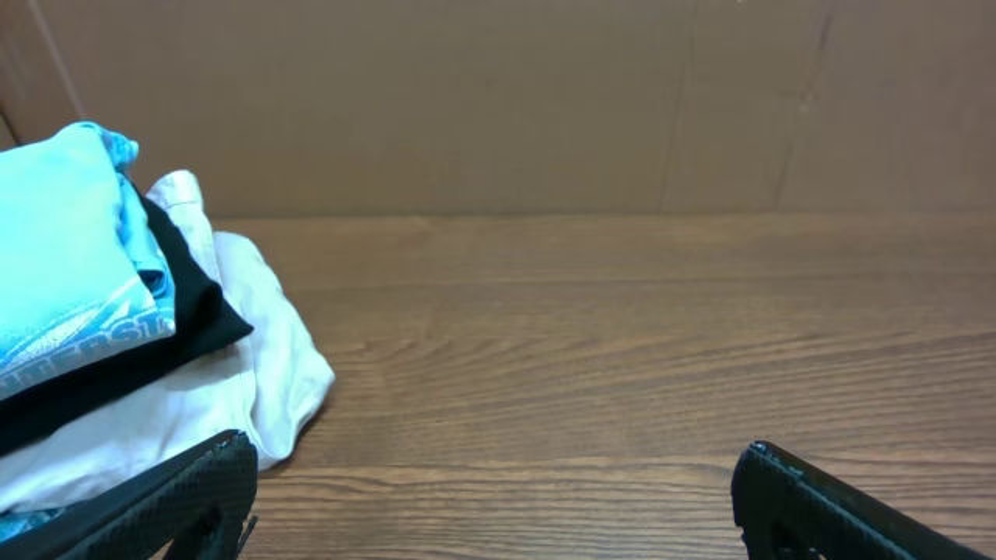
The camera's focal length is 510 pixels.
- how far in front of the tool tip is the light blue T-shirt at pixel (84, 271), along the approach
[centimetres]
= 13.6
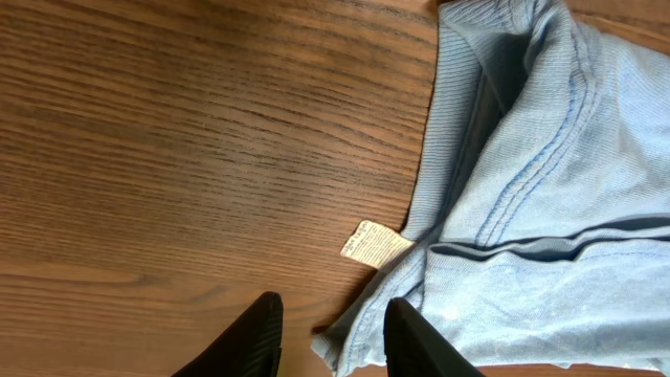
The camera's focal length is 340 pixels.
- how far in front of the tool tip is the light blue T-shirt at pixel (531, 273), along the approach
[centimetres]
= 5.5
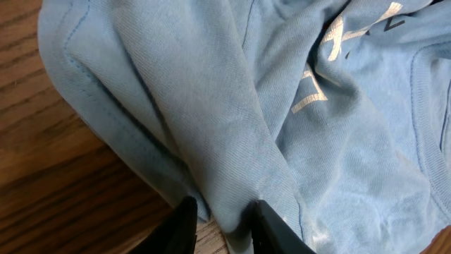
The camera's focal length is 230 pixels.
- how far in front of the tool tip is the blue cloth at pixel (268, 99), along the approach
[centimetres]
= 3.2
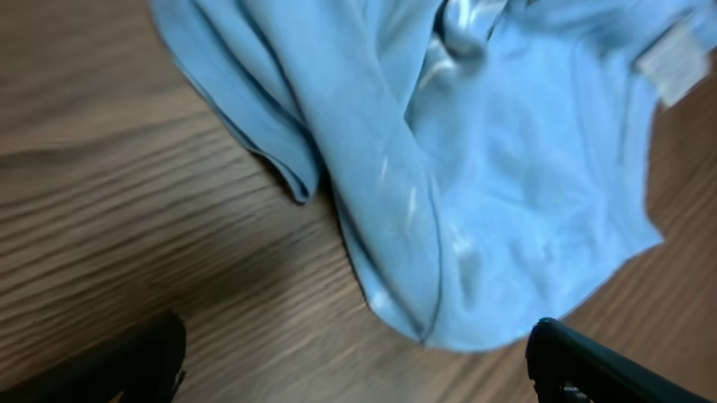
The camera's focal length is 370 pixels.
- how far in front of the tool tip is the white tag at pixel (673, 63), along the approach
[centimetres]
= 19.0
